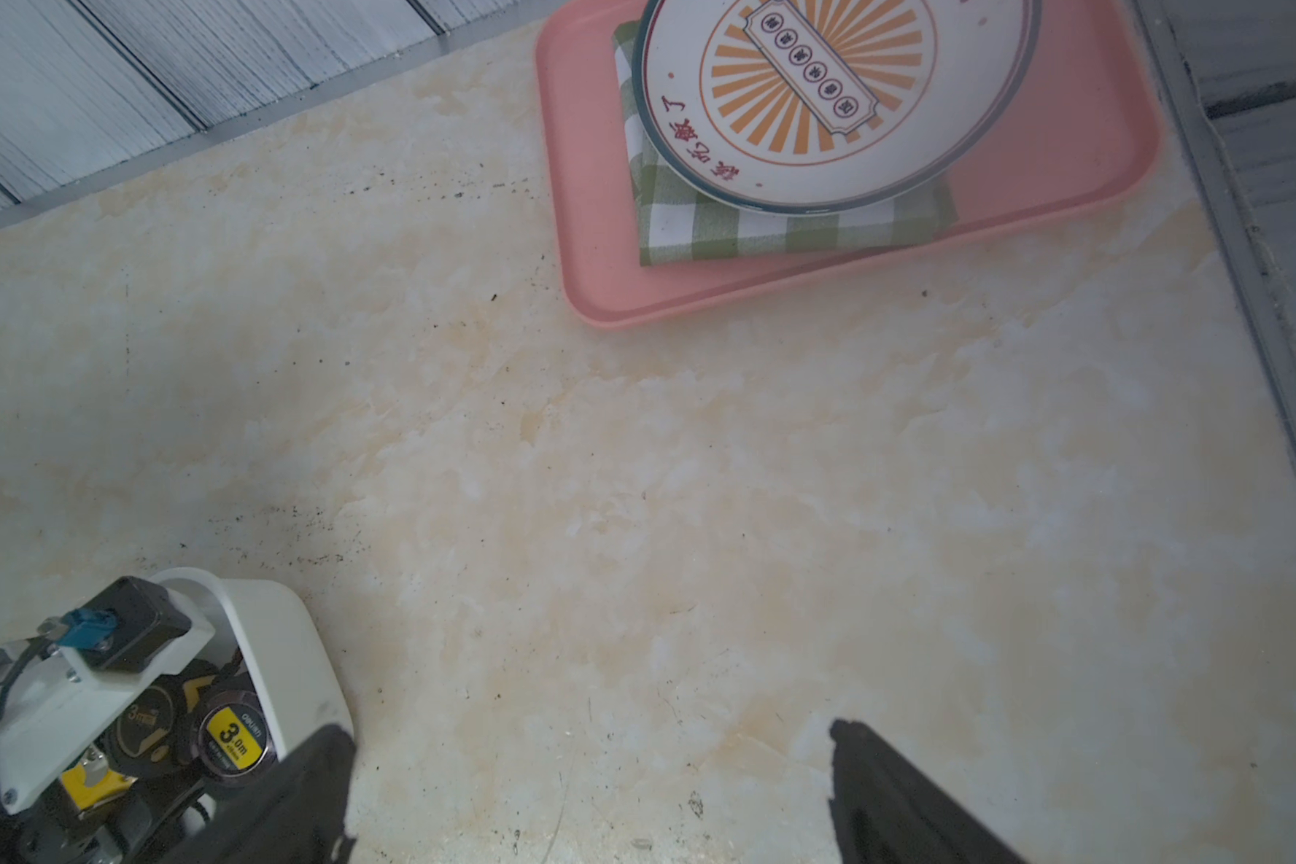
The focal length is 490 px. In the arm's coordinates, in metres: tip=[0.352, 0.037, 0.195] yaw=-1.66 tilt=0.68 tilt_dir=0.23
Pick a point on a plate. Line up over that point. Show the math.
Plate: at (811, 100)
Where the gripper would land: (679, 614)
Error right in the picture ≈ 0.077 m
Error up in the picture ≈ 0.247 m
Picture right, in the arm's axes = (cos(yaw), sin(yaw)) = (cos(-1.66), sin(-1.66)) = (-0.089, -0.996)
Picture up, in the arm's axes = (-sin(yaw), cos(yaw)) = (0.996, -0.089)
Move = error right × picture right + error up × picture up = 0.077 × (-0.089, -0.996) + 0.247 × (0.996, -0.089) = (0.239, -0.099) m
Target = tip + move = (0.352, 0.037) + (0.239, -0.099) = (0.591, -0.062) m
Distance to move = √(0.239² + (-0.099)²) = 0.259 m
Lined up before moving (within 0.02 m)? 0.259 ≥ 0.02, so no
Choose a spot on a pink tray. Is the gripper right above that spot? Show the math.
Pink tray: at (1068, 148)
Where the gripper would land: (679, 614)
Error right in the picture ≈ 0.202 m
Error up in the picture ≈ 0.222 m
Picture right, in the arm's axes = (cos(yaw), sin(yaw)) = (cos(-1.66), sin(-1.66)) = (-0.089, -0.996)
Picture up, in the arm's axes = (-sin(yaw), cos(yaw)) = (0.996, -0.089)
Move = error right × picture right + error up × picture up = 0.202 × (-0.089, -0.996) + 0.222 × (0.996, -0.089) = (0.203, -0.221) m
Target = tip + move = (0.352, 0.037) + (0.203, -0.221) = (0.555, -0.184) m
Distance to move = √(0.203² + (-0.221)²) = 0.300 m
Lined up (within 0.02 m)? 0.300 ≥ 0.02, so no
